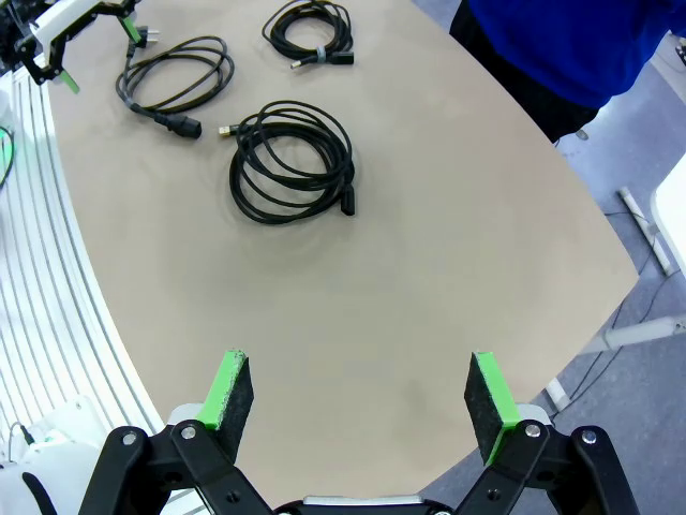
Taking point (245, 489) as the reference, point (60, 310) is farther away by 0.417 m.
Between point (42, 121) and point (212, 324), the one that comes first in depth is point (212, 324).
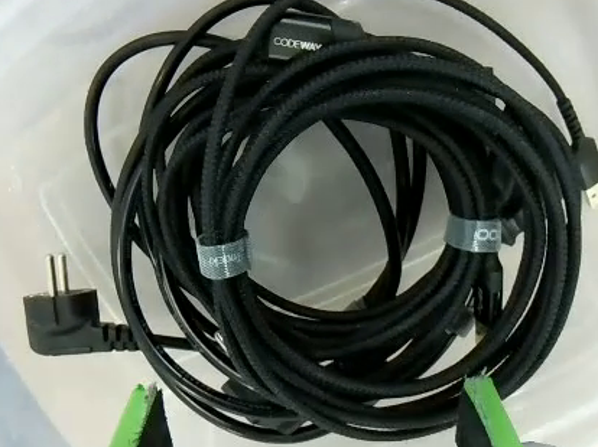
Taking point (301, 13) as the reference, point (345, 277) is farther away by 0.066 m.
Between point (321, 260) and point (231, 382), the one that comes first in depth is point (231, 382).
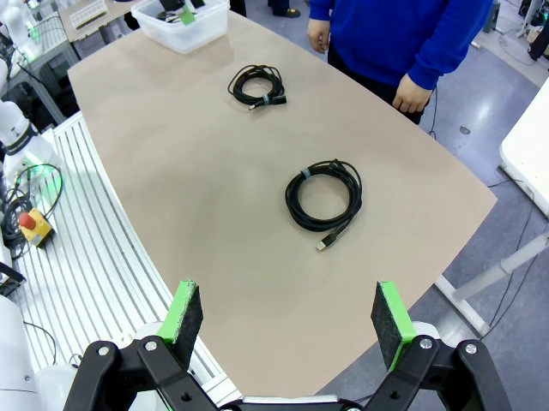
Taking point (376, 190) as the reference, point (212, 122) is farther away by 0.101 m.
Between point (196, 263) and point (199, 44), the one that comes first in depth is point (196, 263).
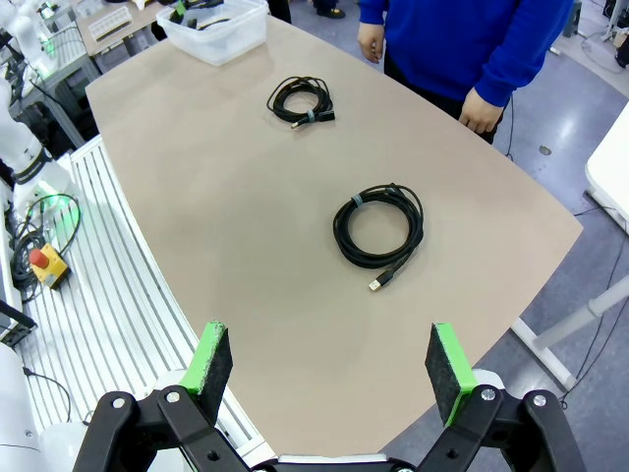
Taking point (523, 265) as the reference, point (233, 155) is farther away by 0.156 m.
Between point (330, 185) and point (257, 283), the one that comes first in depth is point (257, 283).
